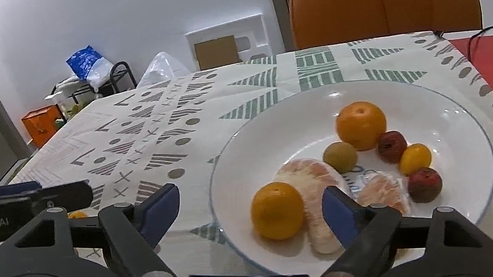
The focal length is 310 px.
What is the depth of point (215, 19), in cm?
171.9
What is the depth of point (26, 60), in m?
2.050
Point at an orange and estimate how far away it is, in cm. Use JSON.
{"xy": [361, 121], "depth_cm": 23.8}
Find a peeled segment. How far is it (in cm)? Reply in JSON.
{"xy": [308, 175], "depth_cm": 22.6}
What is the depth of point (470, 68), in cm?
28.1
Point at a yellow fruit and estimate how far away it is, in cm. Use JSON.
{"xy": [417, 157], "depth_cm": 20.4}
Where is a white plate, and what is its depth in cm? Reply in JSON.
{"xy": [299, 127], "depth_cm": 28.8}
